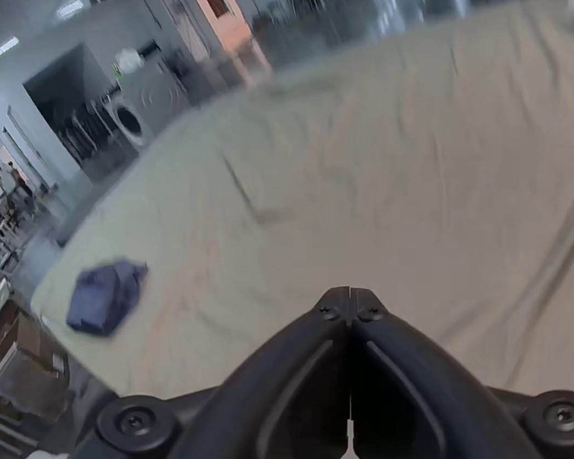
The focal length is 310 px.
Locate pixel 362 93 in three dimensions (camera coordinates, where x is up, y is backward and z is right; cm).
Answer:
(31.4, -65.5, 17.0)

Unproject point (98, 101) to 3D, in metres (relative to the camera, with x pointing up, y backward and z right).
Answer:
(2.632, -6.051, -4.540)

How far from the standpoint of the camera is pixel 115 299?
0.54 meters

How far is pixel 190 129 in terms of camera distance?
3.926 ft

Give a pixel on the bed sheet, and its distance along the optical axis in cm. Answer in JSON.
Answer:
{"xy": [415, 194], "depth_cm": 39.0}

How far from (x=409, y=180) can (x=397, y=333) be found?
37.3cm

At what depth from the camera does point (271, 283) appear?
42.8 cm

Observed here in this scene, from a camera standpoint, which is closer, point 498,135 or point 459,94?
point 498,135

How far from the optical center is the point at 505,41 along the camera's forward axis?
497 mm

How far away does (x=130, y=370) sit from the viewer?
0.45 m

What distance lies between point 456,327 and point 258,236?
0.33 meters

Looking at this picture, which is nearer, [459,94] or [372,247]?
[372,247]

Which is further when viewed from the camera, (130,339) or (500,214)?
(130,339)

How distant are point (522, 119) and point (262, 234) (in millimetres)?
452

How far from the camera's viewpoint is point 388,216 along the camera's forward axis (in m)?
0.39

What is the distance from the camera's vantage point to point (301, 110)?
2.469 ft

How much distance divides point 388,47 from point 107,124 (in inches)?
285.64

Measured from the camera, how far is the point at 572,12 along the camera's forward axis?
1.147 feet
